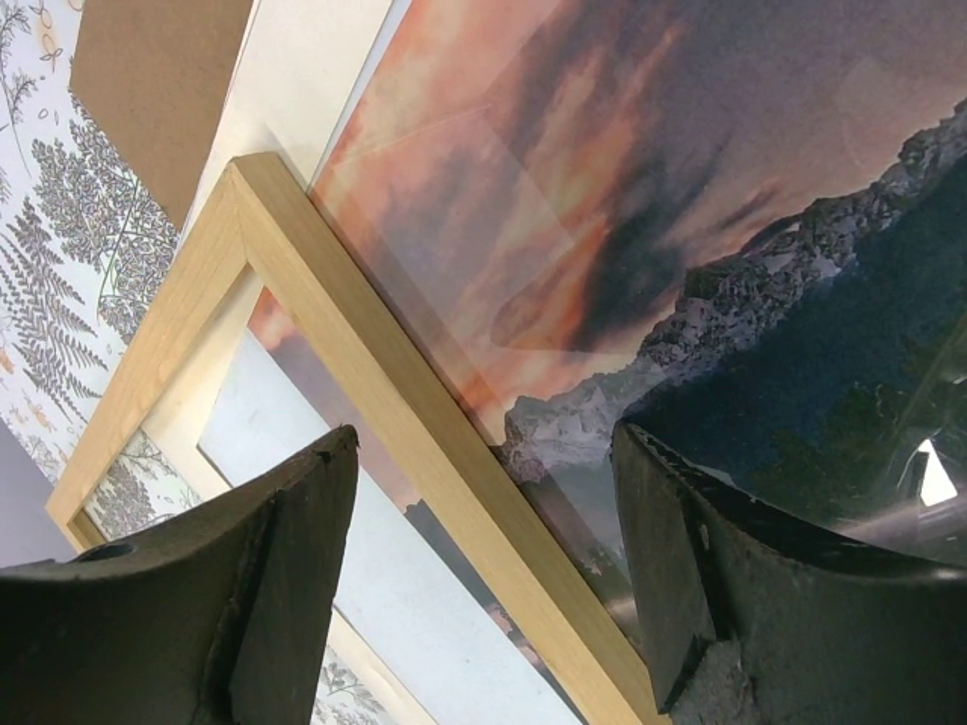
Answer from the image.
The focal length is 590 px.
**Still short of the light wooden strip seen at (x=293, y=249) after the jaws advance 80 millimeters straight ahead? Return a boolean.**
false

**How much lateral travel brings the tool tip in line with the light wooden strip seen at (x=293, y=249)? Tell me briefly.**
Approximately 52 millimeters left.

